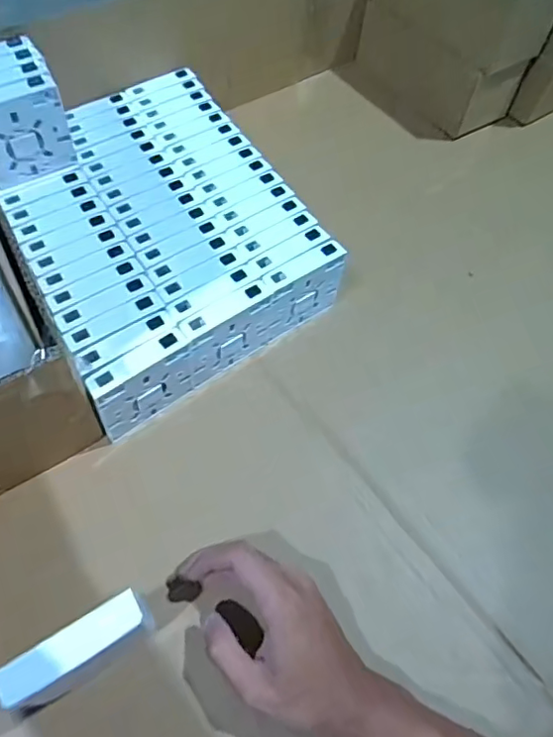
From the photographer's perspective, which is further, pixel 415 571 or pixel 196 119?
pixel 196 119

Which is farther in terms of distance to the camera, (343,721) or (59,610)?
(59,610)

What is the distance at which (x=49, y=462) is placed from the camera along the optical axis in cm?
46.2

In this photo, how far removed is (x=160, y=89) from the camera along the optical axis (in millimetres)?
603

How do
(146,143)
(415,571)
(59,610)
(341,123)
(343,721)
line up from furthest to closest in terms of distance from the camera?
(341,123) → (146,143) → (415,571) → (59,610) → (343,721)

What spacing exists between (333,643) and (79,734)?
7.18 inches

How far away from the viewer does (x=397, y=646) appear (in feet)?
1.429

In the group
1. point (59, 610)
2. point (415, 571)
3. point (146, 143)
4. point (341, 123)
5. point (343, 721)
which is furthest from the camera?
point (341, 123)

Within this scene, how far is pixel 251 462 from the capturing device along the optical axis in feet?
1.622

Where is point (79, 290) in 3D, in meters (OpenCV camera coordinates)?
(-0.168, -0.068, 0.466)

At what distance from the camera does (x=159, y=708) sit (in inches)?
16.01

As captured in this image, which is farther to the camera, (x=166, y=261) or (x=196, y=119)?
(x=196, y=119)

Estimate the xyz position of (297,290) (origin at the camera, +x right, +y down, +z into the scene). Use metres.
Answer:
(0.019, -0.073, 0.509)

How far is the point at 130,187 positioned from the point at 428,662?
474 mm

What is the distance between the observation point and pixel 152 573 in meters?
0.445

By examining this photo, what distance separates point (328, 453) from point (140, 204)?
0.956 ft

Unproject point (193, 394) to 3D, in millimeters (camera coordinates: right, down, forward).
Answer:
(-77, 22, 516)

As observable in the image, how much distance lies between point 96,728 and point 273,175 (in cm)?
48.0

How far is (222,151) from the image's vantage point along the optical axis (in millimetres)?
564

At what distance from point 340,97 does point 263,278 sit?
16.10 inches

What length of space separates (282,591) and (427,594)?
0.465 ft

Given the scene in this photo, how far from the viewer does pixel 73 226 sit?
1.638 ft

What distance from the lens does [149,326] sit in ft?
1.492
